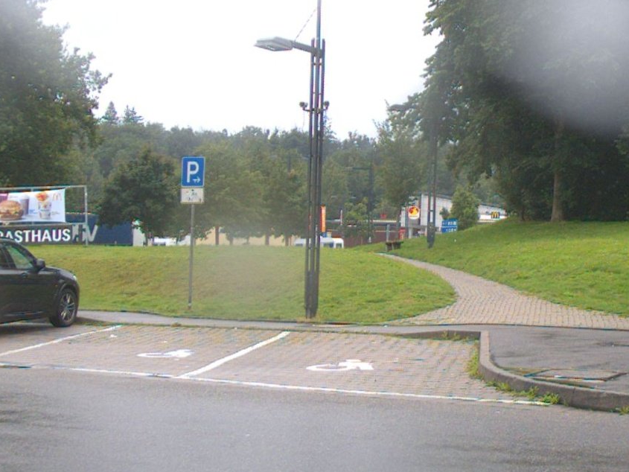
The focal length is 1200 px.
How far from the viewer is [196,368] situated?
16.1m

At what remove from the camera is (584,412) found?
36.2ft

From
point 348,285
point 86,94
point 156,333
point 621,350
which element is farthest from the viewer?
point 86,94

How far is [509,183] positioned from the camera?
53.6 m

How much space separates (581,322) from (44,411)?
10.8 meters

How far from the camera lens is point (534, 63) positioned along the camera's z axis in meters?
44.8

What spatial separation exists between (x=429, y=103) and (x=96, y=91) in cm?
1848

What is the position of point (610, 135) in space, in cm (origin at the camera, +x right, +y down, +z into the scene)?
(1203, -392, 4815)

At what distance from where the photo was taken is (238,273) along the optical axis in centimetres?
2880

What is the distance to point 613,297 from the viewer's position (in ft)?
83.7

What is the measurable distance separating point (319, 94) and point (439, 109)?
21.3 meters

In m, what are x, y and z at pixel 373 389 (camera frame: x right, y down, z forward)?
(0.65, 1.62, 13.25)

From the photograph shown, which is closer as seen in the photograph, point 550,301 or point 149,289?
point 550,301

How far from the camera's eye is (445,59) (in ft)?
146

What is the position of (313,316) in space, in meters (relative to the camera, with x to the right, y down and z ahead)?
(-0.02, 1.48, 23.23)

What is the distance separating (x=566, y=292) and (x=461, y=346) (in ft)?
27.6

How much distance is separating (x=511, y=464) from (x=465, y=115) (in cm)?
4001

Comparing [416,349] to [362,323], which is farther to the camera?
[362,323]

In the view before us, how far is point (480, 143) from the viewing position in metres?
48.6

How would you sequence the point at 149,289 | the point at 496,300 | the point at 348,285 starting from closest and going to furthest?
the point at 496,300 < the point at 348,285 < the point at 149,289

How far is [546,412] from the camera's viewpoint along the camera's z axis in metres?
11.1

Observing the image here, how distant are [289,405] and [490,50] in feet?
103

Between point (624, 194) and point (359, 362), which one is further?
point (624, 194)
